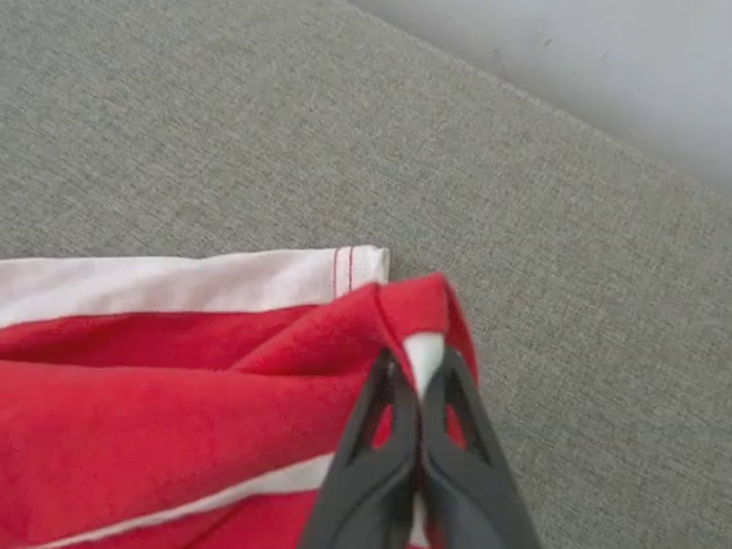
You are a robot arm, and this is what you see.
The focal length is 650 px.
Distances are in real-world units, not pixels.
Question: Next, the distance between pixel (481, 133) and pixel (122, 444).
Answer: around 18.5 centimeters

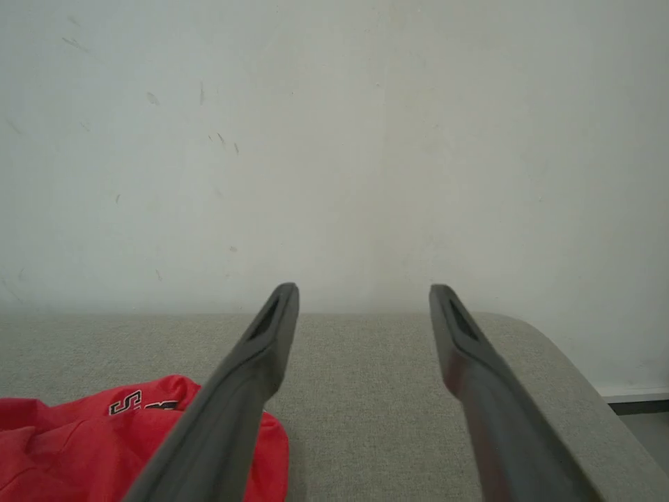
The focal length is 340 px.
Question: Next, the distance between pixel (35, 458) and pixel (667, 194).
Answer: around 74.6 centimeters

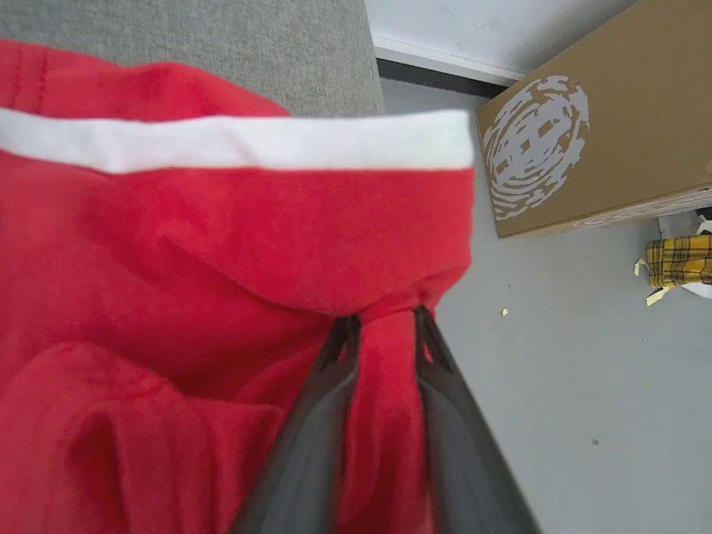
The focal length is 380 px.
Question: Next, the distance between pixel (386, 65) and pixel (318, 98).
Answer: around 48.9 centimeters

